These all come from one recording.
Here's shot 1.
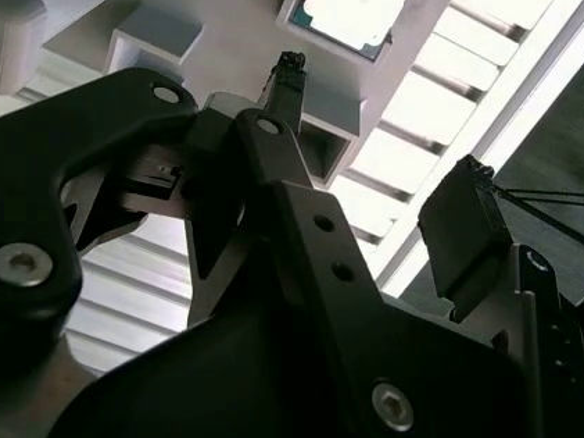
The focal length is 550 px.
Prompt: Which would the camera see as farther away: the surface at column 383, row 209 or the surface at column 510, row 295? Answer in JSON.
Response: {"value": "surface at column 383, row 209"}

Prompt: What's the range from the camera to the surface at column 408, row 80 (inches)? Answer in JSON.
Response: {"value_in": 11.7}

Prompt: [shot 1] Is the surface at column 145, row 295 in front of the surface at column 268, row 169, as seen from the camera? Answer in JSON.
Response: {"value": false}

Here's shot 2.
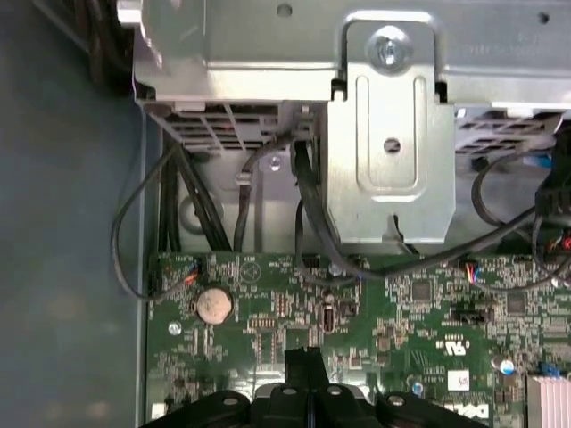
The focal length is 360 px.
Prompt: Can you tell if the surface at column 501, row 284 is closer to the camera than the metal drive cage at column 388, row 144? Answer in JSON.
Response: {"value": false}

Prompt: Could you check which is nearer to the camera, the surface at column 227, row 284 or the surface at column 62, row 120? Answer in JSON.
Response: {"value": "surface at column 62, row 120"}

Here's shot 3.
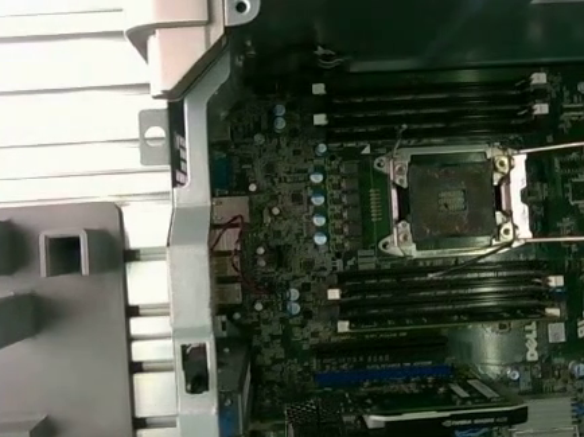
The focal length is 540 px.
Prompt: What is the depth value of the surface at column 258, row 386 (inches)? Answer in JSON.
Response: {"value_in": 14.1}

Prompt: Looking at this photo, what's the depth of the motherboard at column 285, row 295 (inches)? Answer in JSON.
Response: {"value_in": 14.2}

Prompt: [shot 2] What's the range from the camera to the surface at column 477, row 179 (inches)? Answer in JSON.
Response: {"value_in": 8.0}

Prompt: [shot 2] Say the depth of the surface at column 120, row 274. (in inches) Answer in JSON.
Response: {"value_in": 6.7}

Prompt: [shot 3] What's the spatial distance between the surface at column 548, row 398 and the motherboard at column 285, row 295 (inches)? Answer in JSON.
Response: {"value_in": 7.5}

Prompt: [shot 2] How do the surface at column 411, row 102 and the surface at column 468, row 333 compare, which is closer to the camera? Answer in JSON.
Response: {"value": "surface at column 411, row 102"}

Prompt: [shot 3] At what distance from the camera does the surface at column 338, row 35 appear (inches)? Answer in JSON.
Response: {"value_in": 11.4}

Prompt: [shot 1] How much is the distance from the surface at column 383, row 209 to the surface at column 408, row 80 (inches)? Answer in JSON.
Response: {"value_in": 3.6}

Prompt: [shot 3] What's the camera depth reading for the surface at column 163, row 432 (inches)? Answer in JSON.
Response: {"value_in": 14.8}

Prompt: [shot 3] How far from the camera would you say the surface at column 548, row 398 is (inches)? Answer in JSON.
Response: {"value_in": 14.2}

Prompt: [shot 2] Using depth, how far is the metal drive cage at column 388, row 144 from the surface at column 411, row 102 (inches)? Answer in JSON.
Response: {"value_in": 0.7}

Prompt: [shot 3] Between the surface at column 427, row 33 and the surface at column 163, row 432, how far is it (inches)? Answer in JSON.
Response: {"value_in": 12.4}

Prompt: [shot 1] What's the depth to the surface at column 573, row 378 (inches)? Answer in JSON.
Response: {"value_in": 3.2}

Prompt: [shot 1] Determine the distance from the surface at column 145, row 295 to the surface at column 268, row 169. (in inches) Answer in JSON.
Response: {"value_in": 13.8}

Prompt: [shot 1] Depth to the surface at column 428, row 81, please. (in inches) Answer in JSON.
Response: {"value_in": 11.7}

